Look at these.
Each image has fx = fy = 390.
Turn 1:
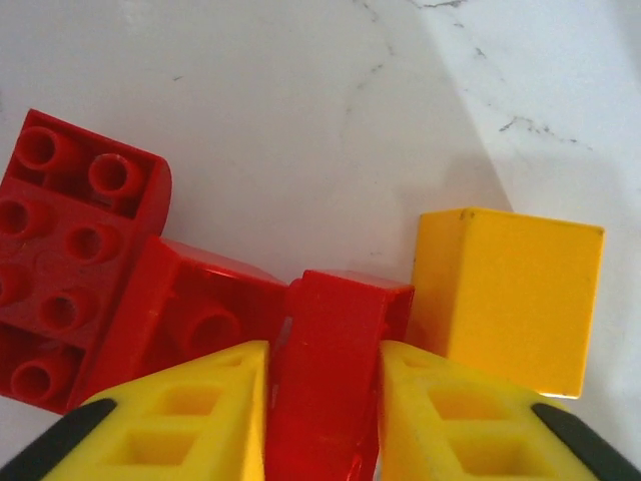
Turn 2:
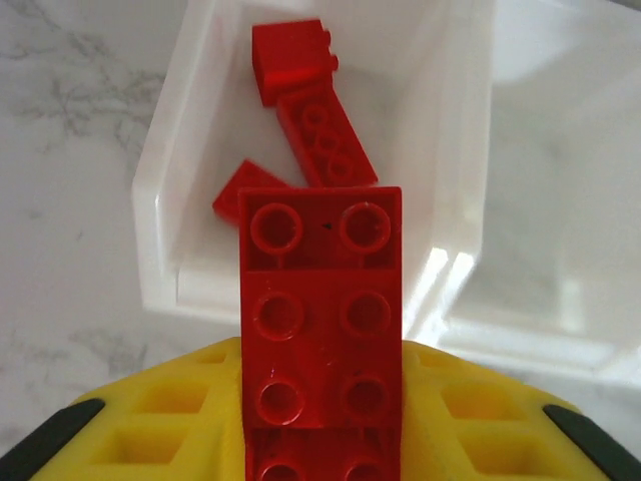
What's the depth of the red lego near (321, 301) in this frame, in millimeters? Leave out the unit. 76
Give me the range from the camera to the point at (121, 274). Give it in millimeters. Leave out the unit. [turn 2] 205
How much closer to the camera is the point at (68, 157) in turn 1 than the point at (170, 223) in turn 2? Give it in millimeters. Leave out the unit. 71
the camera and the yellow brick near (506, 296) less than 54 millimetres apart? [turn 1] No
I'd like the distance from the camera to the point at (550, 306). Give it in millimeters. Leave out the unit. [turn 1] 84
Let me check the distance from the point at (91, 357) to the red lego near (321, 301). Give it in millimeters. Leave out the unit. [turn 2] 171
